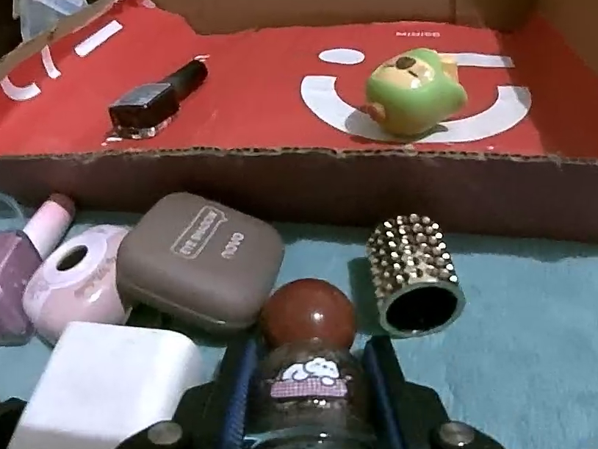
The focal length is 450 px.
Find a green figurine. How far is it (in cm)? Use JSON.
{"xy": [409, 93], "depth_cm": 18.6}
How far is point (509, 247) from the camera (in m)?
0.15
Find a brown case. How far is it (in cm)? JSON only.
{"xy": [200, 270], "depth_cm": 12.6}
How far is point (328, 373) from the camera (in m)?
0.10
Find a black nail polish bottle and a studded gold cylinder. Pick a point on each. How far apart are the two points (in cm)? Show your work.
Black nail polish bottle: pixel (156, 97), depth ≈ 23.6 cm
Studded gold cylinder: pixel (413, 277), depth ≈ 11.9 cm
Difference across the image ≈ 14.5 cm
Depth difference = 23.6 - 11.9 = 11.7 cm
Straight-line distance = sqrt(difference across the image^2 + depth difference^2) = sqrt(14.5^2 + 11.7^2) = 18.6 cm
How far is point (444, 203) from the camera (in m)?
0.14
